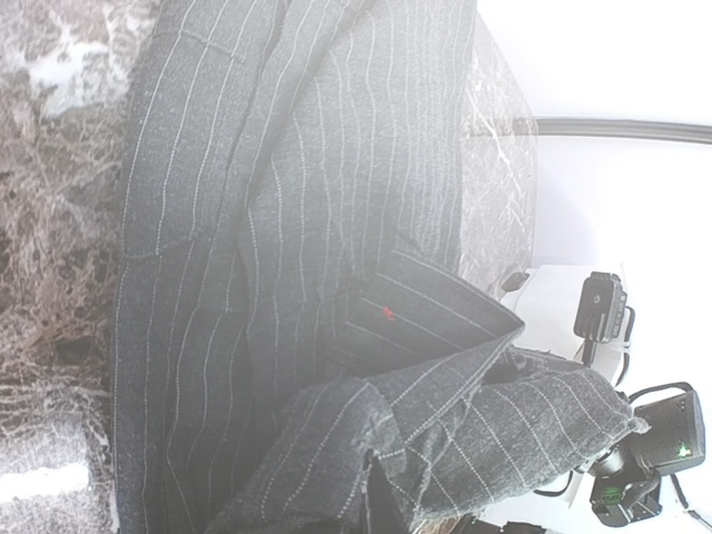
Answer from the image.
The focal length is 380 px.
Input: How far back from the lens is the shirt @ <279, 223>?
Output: 14cm.
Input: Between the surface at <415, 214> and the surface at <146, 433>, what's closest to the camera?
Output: The surface at <146, 433>.
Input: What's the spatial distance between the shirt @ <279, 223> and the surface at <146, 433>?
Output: 9cm.
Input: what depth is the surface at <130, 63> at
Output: 10cm.
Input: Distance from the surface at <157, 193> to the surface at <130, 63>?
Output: 5cm.
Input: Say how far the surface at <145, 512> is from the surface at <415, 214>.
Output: 20cm.
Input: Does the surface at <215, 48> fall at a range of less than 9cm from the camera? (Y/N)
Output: N.
